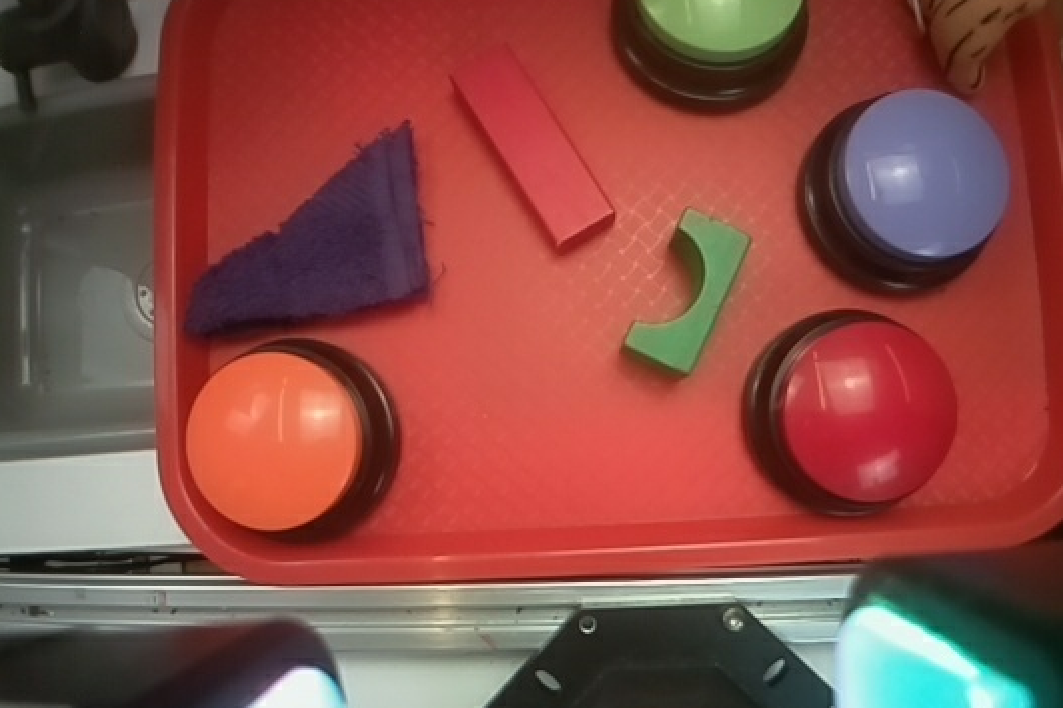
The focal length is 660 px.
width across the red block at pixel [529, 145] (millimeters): 29
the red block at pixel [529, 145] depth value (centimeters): 28
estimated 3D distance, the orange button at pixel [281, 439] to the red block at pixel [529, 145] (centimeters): 16
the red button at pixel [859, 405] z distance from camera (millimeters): 250
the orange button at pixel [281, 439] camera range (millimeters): 249
